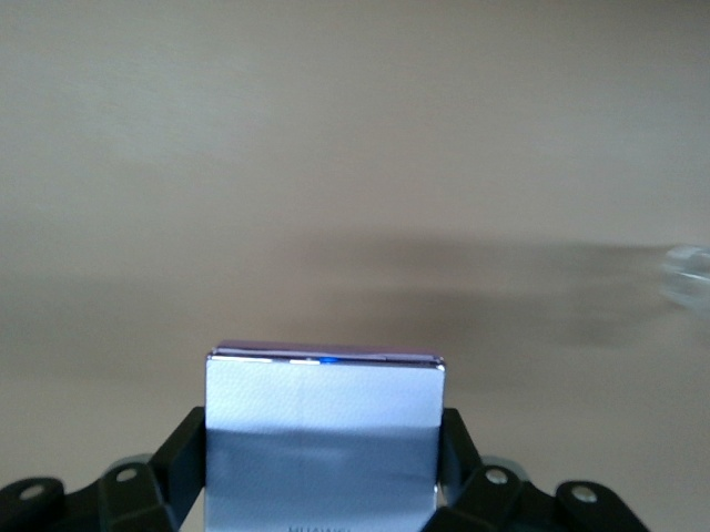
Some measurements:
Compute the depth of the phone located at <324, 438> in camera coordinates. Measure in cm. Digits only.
13.2

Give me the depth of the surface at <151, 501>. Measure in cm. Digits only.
10.0

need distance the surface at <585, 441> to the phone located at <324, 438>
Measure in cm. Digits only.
44.5

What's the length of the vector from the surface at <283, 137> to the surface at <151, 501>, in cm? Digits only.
32.2

